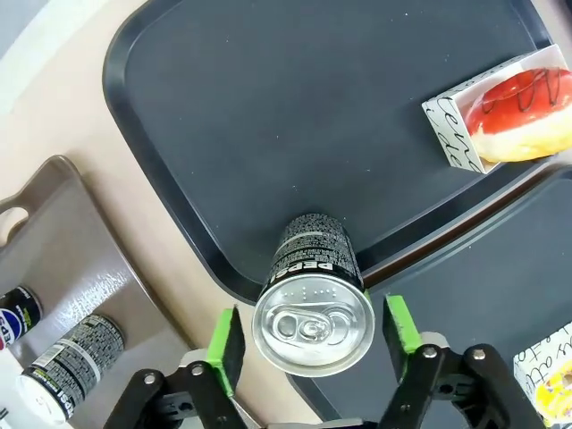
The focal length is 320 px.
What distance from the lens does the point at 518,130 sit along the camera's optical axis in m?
0.13

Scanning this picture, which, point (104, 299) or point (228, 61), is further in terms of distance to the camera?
point (104, 299)

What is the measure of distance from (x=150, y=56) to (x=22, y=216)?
21.1 centimetres

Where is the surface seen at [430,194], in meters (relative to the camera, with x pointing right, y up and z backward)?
(0.103, 0.027, -0.226)

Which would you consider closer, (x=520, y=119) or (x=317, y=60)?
(x=520, y=119)

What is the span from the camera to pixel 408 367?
0.09 m

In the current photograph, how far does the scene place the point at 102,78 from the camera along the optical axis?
0.20m

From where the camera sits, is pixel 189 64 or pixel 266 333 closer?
pixel 266 333

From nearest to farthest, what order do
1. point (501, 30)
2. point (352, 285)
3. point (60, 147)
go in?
point (352, 285)
point (501, 30)
point (60, 147)

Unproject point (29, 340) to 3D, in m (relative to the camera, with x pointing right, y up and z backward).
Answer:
(-0.338, -0.141, -0.298)

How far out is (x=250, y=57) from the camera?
8.06 inches

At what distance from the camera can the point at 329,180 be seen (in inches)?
8.96

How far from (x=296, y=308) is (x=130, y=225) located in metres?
0.19

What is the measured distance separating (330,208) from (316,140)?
0.05 metres

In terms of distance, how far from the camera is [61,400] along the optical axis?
16.8 cm

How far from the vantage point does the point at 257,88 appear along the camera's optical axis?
8.31 inches

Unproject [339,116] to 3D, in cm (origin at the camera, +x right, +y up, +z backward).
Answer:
(3.3, 8.0, -21.4)

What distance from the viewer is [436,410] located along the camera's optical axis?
11.44 inches

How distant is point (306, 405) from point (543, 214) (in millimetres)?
289

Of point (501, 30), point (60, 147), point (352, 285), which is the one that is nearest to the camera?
point (352, 285)

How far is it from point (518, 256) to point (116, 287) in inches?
14.27

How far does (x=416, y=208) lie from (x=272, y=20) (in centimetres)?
17.4

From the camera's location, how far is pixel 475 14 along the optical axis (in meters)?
0.18
